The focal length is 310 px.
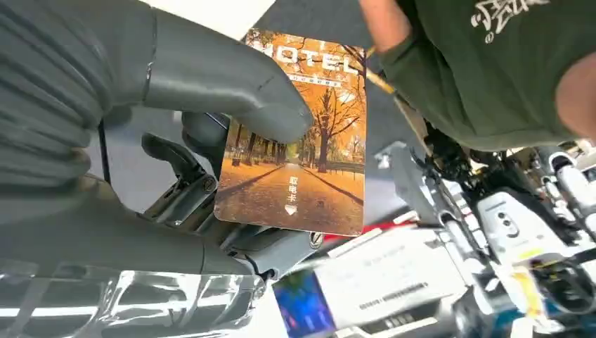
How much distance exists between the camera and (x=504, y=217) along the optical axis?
1.417 m

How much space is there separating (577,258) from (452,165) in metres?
0.664

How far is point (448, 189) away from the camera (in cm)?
168.6

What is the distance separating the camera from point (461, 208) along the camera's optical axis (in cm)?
162.3

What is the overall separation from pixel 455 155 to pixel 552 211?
51.9cm

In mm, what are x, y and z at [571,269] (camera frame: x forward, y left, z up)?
(1350, -1223, -439)

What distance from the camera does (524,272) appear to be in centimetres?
141.4

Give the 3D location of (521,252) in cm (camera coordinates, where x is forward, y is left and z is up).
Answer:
(136.3, -100.9, -36.7)

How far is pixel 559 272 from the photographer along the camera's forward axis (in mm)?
1374

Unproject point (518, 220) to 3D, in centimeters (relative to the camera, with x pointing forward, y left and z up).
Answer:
(136.9, -99.7, -22.4)

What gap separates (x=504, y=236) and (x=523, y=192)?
224mm

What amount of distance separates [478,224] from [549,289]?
1.286ft

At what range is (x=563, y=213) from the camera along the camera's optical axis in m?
1.316

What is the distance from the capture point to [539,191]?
1.378 meters

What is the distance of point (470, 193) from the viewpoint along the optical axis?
1.616 meters

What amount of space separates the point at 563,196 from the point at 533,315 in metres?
0.549

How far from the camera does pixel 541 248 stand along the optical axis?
1.307m

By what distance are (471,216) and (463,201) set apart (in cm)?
8.8
